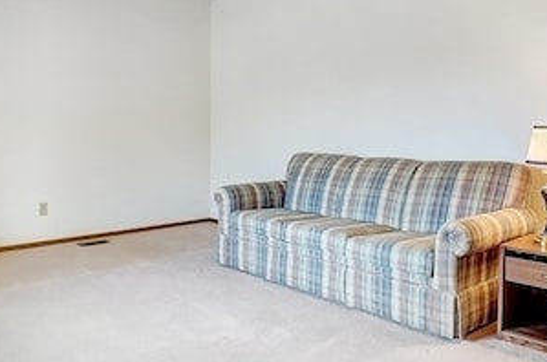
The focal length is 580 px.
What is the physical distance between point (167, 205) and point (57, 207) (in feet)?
3.76

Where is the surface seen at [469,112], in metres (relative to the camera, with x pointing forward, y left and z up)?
(4.03, -1.40, 0.50)

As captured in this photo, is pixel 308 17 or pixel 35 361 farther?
pixel 308 17

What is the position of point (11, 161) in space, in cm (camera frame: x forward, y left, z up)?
(512, 226, 19)

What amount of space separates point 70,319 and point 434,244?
6.87ft

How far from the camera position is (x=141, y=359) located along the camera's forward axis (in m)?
2.86

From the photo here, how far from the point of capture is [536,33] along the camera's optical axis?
11.9ft

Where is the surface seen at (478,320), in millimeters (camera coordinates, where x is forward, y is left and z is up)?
(3201, -1114, -743)

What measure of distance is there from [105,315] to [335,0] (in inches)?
124

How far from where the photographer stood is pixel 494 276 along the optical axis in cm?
333

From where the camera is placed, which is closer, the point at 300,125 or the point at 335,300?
the point at 335,300

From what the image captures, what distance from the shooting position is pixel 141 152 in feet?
19.5

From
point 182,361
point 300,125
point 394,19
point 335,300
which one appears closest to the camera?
point 182,361

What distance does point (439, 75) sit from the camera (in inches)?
165

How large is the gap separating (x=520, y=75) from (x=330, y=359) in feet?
7.35

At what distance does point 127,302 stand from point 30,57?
2.65 m

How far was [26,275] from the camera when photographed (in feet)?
14.3

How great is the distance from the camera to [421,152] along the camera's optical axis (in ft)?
14.3

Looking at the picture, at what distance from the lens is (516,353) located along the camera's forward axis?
2907mm

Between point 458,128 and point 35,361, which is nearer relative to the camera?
point 35,361

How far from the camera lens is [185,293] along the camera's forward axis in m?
3.88

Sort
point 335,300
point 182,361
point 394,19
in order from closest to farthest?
1. point 182,361
2. point 335,300
3. point 394,19

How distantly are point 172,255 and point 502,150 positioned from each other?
2.72 metres
